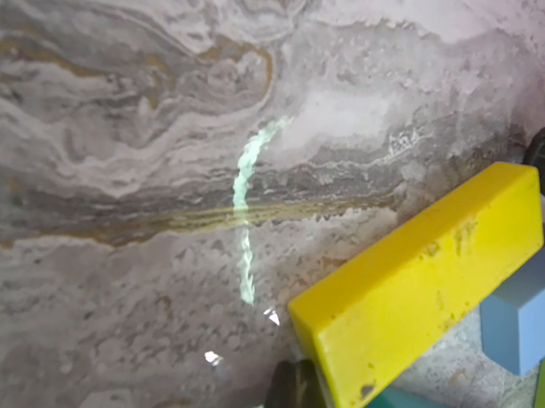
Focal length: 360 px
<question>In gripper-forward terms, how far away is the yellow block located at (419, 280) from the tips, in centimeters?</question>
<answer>1.1 centimeters</answer>
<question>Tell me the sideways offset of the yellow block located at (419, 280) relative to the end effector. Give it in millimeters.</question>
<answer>33 millimeters to the right</answer>
